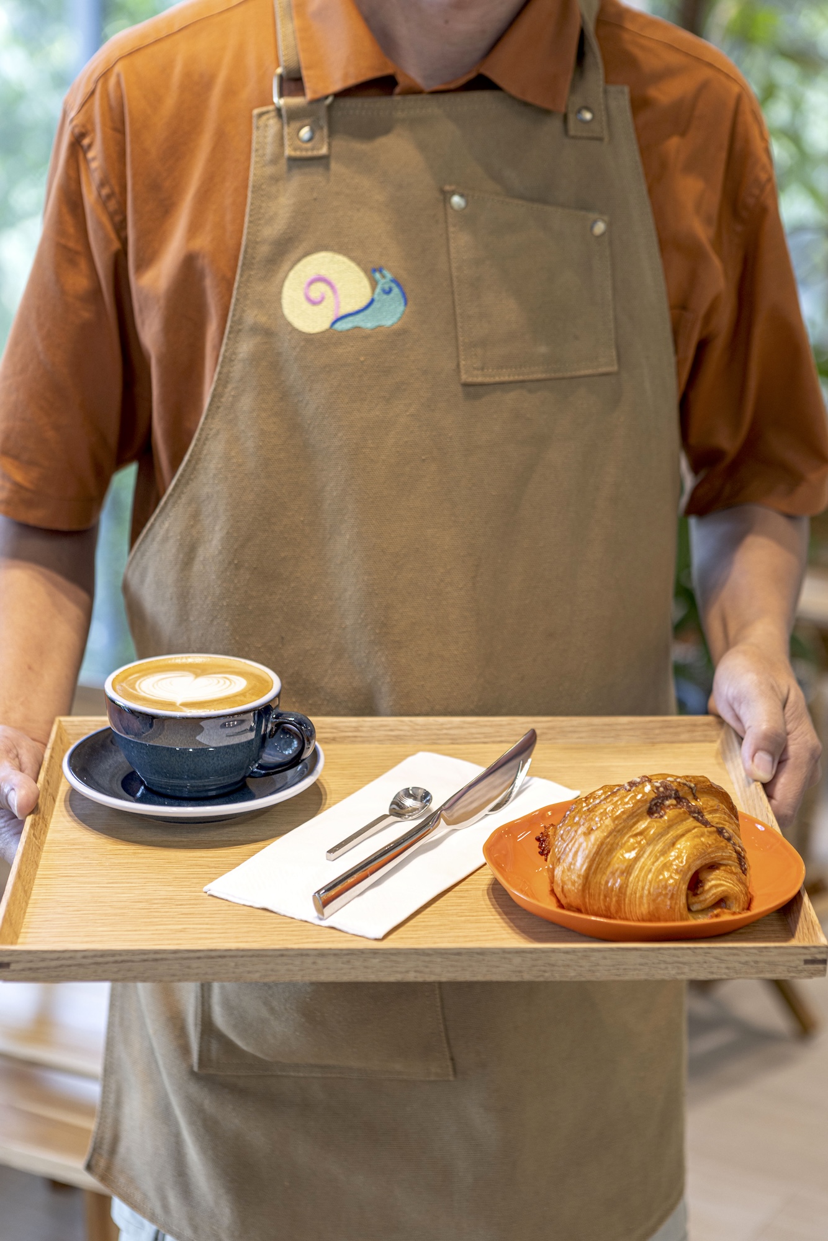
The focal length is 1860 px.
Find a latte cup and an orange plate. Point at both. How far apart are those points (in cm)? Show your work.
Latte cup: at (203, 722), depth ≈ 107.2 cm
Orange plate: at (545, 903), depth ≈ 101.3 cm
Offset across the image ≈ 21.5 cm
Depth offset = 107.2 − 101.3 = 5.9 cm
Distance = √(offset across the image² + depth offset²) = √(21.5² + 5.9²) = 22.3 cm
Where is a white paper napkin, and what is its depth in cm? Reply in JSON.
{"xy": [396, 887], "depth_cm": 104.3}
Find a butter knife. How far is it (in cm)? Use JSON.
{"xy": [444, 815], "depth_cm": 110.4}
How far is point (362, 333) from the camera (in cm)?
124.6
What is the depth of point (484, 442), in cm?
126.9
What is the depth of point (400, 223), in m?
1.256
